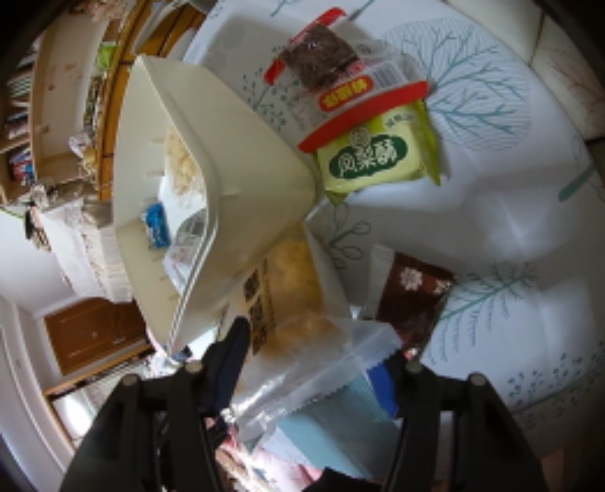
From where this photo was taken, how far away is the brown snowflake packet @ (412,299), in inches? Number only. 5
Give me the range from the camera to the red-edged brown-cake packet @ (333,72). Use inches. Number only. 4
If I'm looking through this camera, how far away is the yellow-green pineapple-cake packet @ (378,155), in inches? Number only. 4
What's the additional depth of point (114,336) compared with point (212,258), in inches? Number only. 90
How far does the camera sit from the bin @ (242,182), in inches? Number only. 4
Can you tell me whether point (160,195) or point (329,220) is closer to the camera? point (329,220)
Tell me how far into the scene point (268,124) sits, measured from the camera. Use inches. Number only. 6
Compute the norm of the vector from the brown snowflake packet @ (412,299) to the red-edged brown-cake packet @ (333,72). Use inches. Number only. 5
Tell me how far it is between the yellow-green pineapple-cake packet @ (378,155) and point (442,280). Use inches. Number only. 3
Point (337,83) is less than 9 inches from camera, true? Yes
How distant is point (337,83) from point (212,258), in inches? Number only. 5
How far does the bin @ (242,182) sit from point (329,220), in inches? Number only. 3
